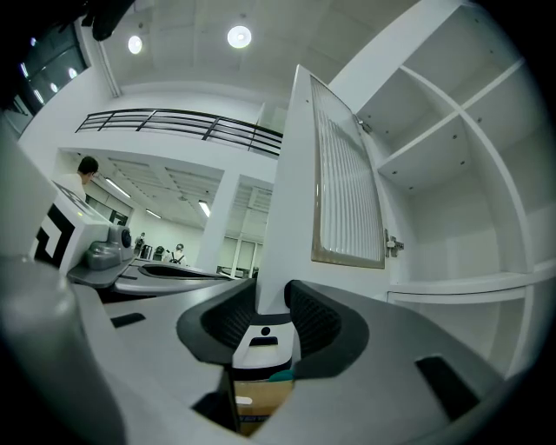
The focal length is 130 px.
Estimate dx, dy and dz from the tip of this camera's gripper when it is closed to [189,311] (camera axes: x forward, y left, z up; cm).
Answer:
(-5.5, 3.7, 0.6)

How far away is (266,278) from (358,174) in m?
0.25

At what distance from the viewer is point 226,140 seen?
1.99 m

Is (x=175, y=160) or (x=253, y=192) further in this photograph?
(x=253, y=192)

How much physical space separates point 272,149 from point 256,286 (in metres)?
2.56

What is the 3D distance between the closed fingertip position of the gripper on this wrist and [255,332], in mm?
714

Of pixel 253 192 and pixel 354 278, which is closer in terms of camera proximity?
pixel 354 278

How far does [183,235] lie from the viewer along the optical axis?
14.848 feet

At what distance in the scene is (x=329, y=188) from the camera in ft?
0.53

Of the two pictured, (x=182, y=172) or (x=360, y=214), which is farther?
(x=182, y=172)

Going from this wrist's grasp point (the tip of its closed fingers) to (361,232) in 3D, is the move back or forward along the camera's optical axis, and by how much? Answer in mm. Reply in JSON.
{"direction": "forward", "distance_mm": 74}

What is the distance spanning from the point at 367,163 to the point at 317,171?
0.23 m

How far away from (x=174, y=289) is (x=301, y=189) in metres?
0.15

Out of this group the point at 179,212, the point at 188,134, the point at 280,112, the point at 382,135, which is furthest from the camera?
the point at 179,212

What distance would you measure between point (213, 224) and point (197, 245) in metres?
4.07

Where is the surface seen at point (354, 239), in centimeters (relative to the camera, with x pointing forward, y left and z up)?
(16.8, -11.1, -2.9)

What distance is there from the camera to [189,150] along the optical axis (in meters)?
1.58

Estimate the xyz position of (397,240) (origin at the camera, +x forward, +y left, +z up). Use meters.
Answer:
(0.259, -0.304, -0.054)

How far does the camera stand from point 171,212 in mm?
3945

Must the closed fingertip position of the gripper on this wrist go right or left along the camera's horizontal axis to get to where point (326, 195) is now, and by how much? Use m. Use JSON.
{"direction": "right", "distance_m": 0.069}

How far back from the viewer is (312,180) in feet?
0.49

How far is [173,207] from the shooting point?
354.2 centimetres

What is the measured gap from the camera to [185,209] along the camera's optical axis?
3.59 meters

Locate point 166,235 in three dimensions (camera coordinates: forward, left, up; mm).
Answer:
(4301, 4338, -677)

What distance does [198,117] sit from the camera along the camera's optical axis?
6.469ft

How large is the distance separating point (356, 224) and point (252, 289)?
0.17 metres

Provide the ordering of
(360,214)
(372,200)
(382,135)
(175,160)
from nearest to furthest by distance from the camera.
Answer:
(360,214) → (372,200) → (382,135) → (175,160)
